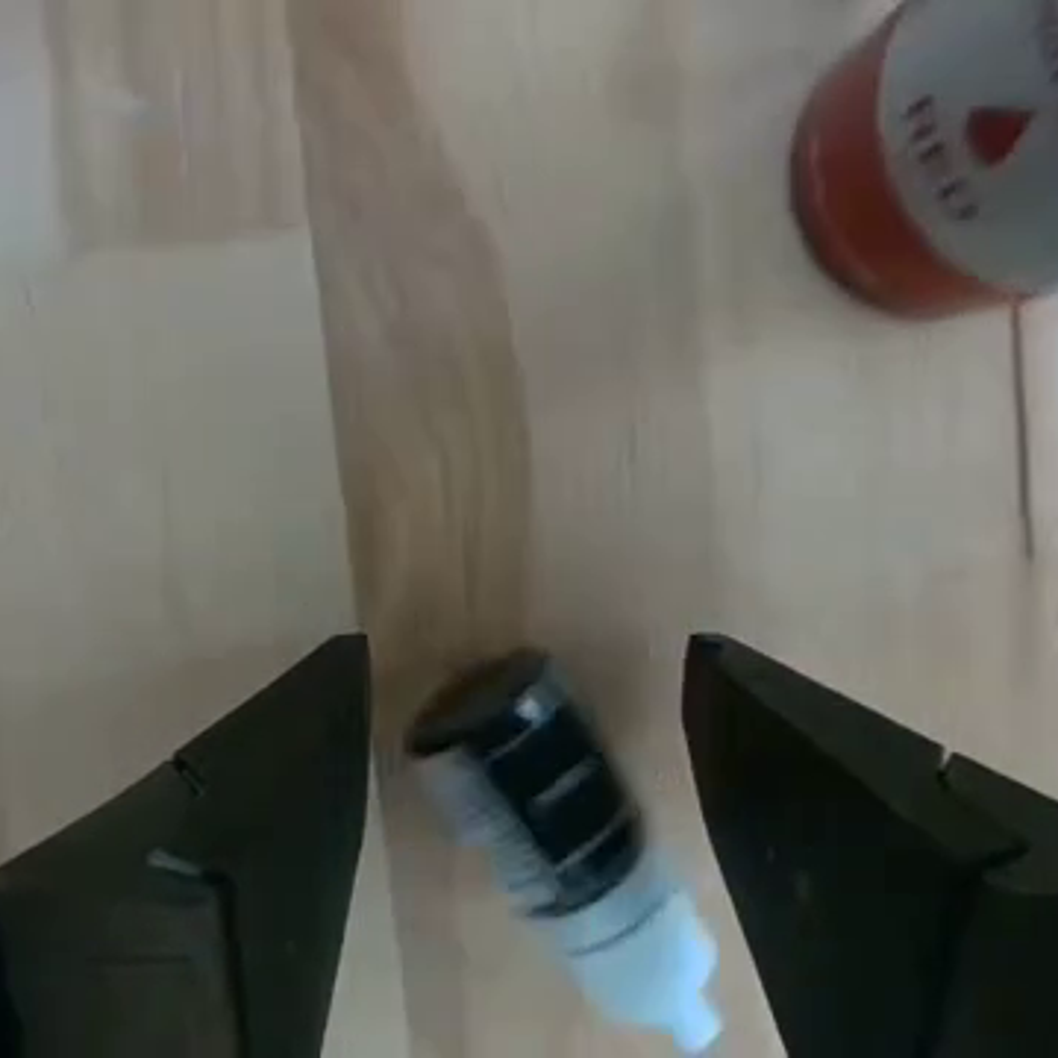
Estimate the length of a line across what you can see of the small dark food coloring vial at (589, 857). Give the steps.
Real size ~ 1.6 cm
Opposite edges: (515, 903), (643, 825)
Apparent size = sqrt((643 - 515)**2 + (903 - 825)**2) = 150 px
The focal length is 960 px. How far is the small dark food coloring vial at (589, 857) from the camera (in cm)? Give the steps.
Depth = focal length * real size / apparent size = 960 * 1.6 / 150 = 10.2 cm
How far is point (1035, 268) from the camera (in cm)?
8.6
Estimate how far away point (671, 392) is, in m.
0.112
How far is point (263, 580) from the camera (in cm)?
11.2
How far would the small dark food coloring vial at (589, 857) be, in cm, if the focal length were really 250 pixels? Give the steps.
Depth = focal length * real size / apparent size = 250 * 1.6 / 150 = 2.7 cm
